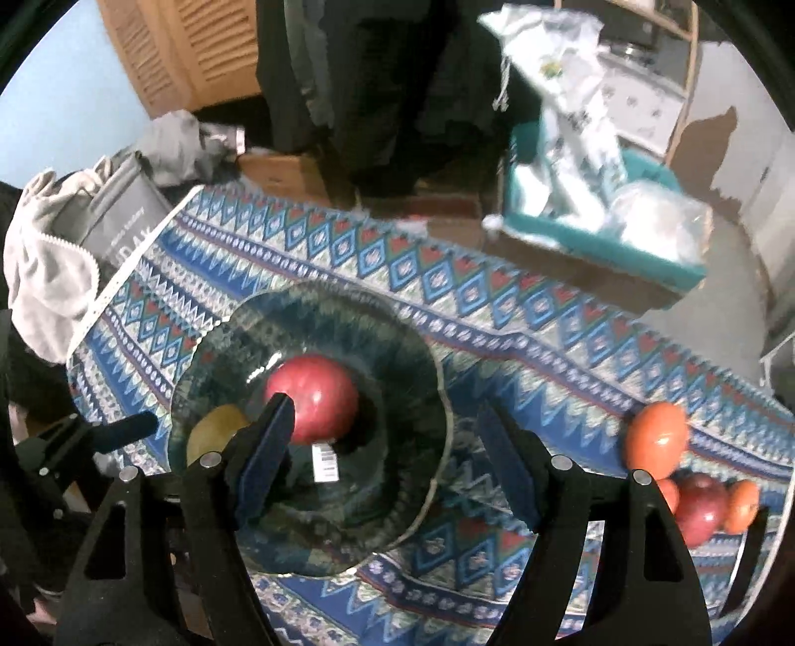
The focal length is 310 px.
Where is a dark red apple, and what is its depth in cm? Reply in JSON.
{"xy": [324, 393], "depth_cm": 19.6}
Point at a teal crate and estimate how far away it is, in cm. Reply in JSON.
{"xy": [602, 250], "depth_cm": 32.3}
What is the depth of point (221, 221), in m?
0.389
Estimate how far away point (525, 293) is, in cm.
24.9
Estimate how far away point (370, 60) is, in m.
0.312
